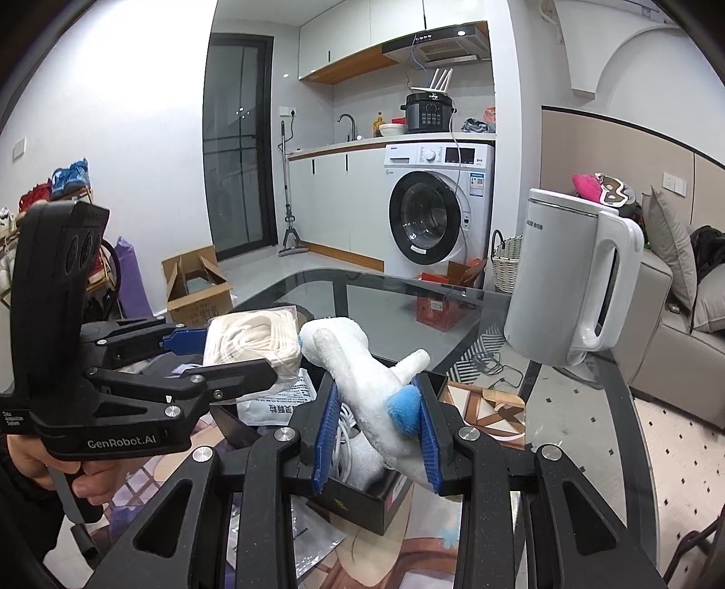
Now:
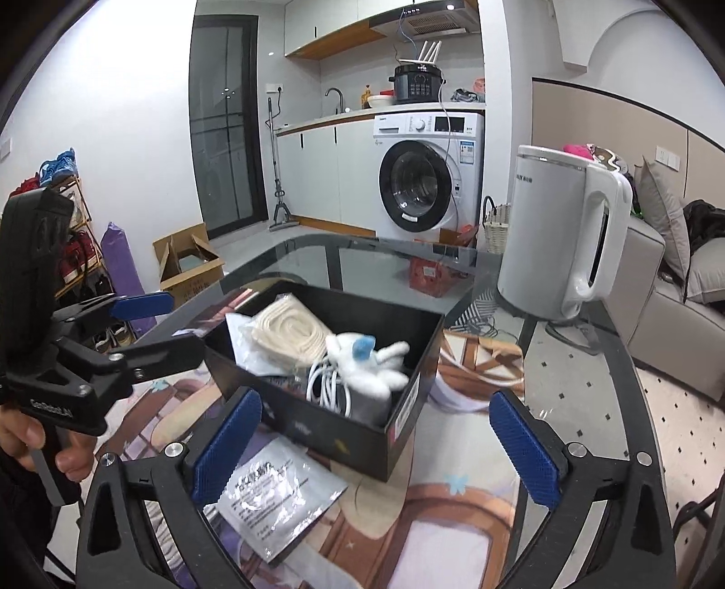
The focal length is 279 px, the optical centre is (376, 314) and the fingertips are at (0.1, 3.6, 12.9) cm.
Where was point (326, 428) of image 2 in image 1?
[327, 489]
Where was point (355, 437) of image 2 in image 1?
[353, 500]
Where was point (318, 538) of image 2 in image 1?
[315, 582]
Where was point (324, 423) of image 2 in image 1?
[325, 485]
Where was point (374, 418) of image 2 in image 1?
[372, 485]
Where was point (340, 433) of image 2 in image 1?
[340, 495]
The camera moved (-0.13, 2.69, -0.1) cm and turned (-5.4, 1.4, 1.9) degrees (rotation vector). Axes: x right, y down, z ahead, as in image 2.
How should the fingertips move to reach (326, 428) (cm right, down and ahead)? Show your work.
Same point in image 1: (327, 489)
Lens distortion: too large to triangulate
Estimated depth ≈ 15.9 cm
Right of the camera ≈ -3.0 cm
Down from the camera ≈ 7.0 cm
Offset = (right, down, depth) − fingertips = (-3.0, 7.0, 15.9) − (0.1, 3.6, 12.9) = (-3.1, 3.4, 3.0) cm
Would the fingertips close on that exact spot? no
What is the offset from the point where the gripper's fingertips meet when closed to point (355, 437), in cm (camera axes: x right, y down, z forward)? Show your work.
Same point in image 1: (353, 500)
Lens distortion: too large to triangulate
Estimated depth ≈ 14.9 cm
Right of the camera ≈ -1.2 cm
Down from the camera ≈ 7.1 cm
Offset = (right, down, depth) − fingertips = (-1.2, 7.1, 14.9) − (0.1, 3.6, 12.9) = (-1.3, 3.5, 2.0) cm
Would the fingertips close on that exact spot? no
